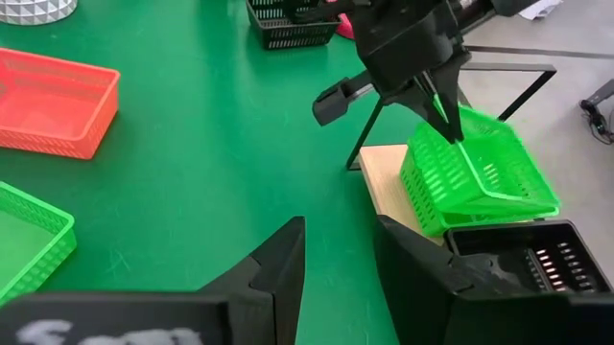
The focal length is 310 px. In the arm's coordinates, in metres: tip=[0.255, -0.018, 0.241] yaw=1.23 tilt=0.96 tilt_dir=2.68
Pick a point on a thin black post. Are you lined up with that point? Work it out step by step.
Thin black post: at (527, 93)
Spot straight below the gripper: (276, 329)
Offset right in the image ~ 0.281 m
Offset up in the image ~ 0.249 m
Image right, in the arm's axes = (cos(yaw), sin(yaw)) = (cos(1.23), sin(1.23)) = (0.334, 0.942)
Image up, in the arm's axes = (-sin(yaw), cos(yaw)) = (-0.942, 0.334)
Move = offset right * image right + offset up * image up = 0.281 * (0.334, 0.942) + 0.249 * (-0.942, 0.334) = (-0.141, 0.348) m
New position = tip + move = (0.255, -0.018) + (-0.141, 0.348) = (0.114, 0.330) m
Length of the move = sqrt((-0.141)**2 + 0.348**2) = 0.375 m
Lined up (within 0.02 m)? 0.375 >= 0.02, so no
